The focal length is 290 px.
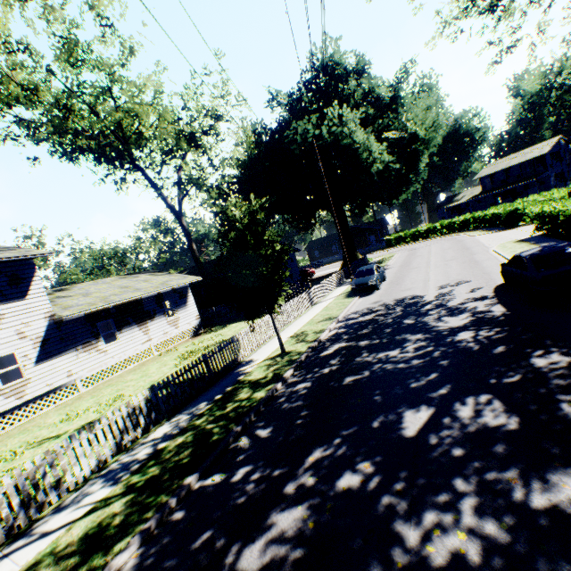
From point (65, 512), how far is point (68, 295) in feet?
54.5

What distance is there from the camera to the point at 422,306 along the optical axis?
13.5 metres

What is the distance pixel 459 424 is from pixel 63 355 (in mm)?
19150

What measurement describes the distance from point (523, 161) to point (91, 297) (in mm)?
63439

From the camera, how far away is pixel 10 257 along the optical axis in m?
14.0

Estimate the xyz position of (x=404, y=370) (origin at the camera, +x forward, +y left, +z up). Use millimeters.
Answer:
(8141, -3396, -2429)

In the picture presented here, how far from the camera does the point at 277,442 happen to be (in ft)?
22.0

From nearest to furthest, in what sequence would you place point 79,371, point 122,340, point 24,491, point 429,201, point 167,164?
1. point 24,491
2. point 79,371
3. point 122,340
4. point 167,164
5. point 429,201

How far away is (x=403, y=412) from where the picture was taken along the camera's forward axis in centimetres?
637

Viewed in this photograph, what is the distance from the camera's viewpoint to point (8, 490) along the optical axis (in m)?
6.25

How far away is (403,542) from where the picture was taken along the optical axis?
3.79 metres

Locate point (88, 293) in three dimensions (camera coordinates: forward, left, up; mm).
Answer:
(19562, 13480, -581)

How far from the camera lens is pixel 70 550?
5.21 meters

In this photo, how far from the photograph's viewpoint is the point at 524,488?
13.1ft

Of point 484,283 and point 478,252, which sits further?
point 478,252

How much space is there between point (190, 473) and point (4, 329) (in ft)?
47.4

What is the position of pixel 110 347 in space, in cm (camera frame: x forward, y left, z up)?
(1831, 1125, -398)

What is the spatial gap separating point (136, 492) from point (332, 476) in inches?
174

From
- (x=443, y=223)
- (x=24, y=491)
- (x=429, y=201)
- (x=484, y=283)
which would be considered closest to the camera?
(x=24, y=491)

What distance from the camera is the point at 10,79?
71.1 ft

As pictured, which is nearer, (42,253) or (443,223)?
(42,253)

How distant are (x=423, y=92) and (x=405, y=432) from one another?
95457 mm

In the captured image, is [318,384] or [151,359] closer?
[318,384]
